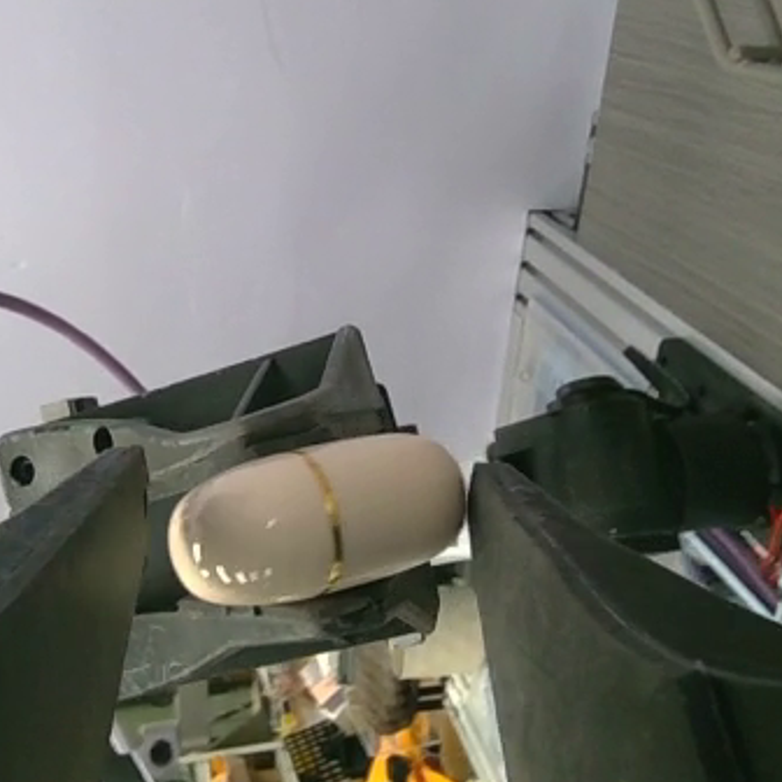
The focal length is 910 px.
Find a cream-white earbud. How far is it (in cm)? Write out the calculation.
Pixel: (289, 527)
Endpoints: (170, 557), (462, 484)
Size in the image = √((462 - 170)² + (557 - 484)²) = 301 px
Actual size ≈ 4.6 cm
Distance from the camera = focal length × actual size / size in the image = 910 × 4.6 / 301 = 13.9 cm
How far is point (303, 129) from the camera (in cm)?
67.2
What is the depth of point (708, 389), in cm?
53.1
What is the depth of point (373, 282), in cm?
74.5
